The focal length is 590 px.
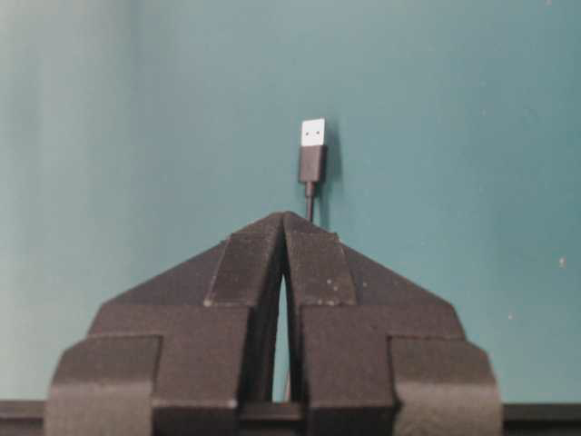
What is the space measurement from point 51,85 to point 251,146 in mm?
103

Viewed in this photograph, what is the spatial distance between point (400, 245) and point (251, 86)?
0.106 m

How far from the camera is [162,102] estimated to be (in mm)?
289

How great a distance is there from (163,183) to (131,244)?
3.3 cm

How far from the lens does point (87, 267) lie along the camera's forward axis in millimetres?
279

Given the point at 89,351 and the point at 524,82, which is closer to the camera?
the point at 89,351

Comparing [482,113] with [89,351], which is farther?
[482,113]

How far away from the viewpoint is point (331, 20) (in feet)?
0.961

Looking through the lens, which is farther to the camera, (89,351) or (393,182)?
(393,182)

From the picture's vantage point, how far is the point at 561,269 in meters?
0.278

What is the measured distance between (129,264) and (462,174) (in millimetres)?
165

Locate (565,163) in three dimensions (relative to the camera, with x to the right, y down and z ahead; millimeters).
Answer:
(134, -30, 284)

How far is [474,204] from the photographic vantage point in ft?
0.926

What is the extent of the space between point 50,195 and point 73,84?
2.22 inches

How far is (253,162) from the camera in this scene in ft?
0.935

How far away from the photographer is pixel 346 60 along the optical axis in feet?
0.954

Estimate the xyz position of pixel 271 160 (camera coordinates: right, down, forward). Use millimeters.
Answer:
(-7, -32, 285)

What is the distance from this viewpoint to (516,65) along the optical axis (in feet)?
0.952

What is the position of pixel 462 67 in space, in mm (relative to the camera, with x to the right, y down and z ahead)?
(86, -78, 290)

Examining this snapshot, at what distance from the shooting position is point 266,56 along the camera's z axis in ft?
0.956

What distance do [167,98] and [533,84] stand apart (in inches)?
7.05
